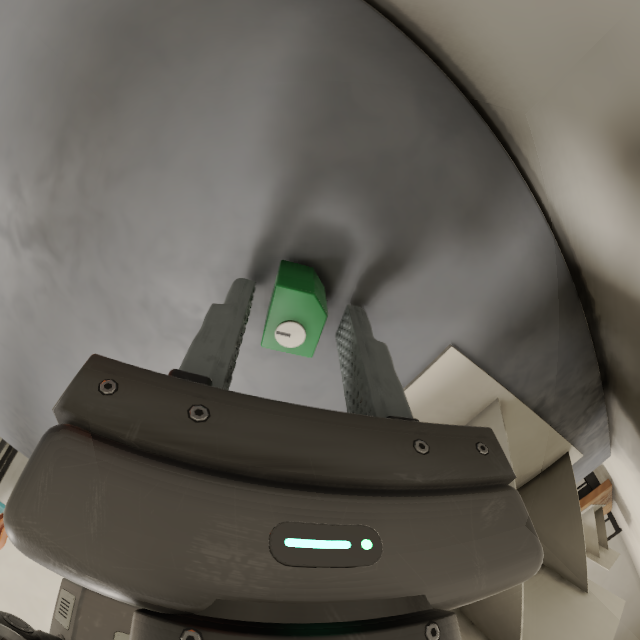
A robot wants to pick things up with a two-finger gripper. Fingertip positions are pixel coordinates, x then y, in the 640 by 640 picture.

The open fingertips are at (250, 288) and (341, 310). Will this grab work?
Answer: Yes

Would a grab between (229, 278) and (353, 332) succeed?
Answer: Yes

